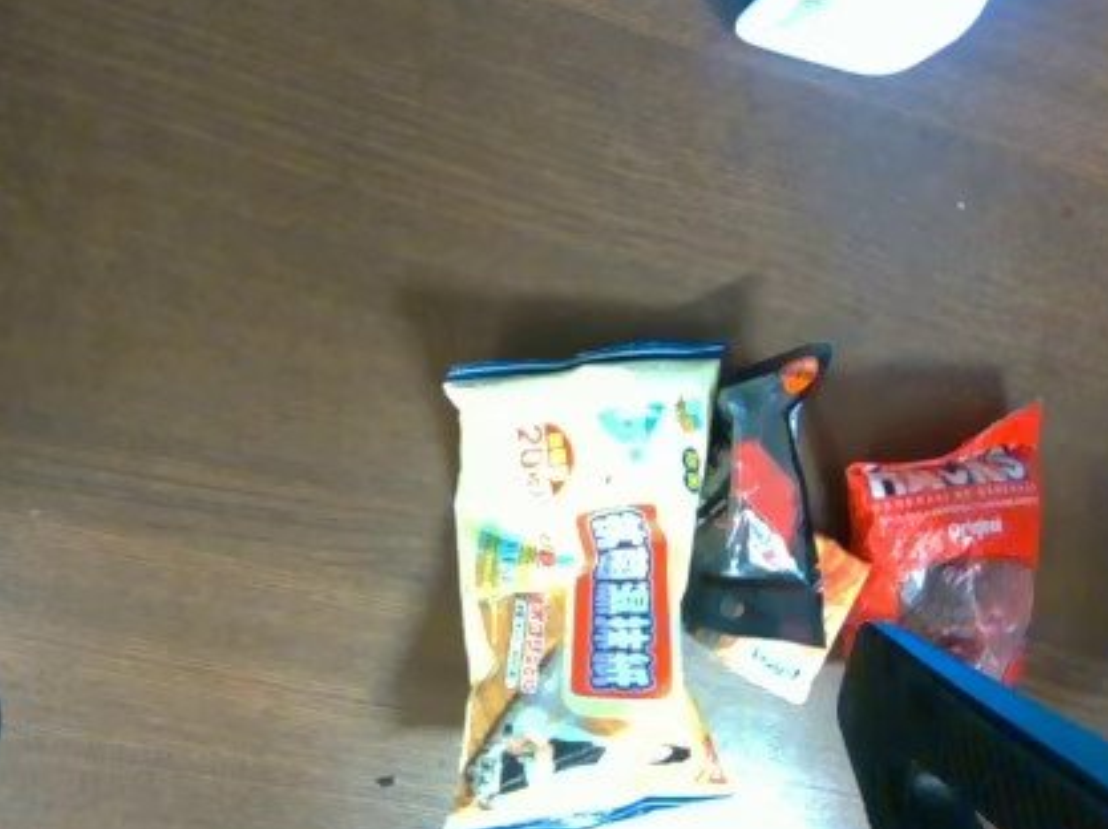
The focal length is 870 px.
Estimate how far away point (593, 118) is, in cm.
40.2
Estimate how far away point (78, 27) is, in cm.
36.9
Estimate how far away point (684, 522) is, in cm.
37.4
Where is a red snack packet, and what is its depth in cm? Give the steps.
Location: (944, 511)
Endpoints: (854, 544), (1037, 544)
Apparent span = 1037 - 854 = 183 px
Actual span ~ 8.5 cm
Depth = focal length * actual span / apparent span = 870 * 8.5 / 183 = 40.4 cm
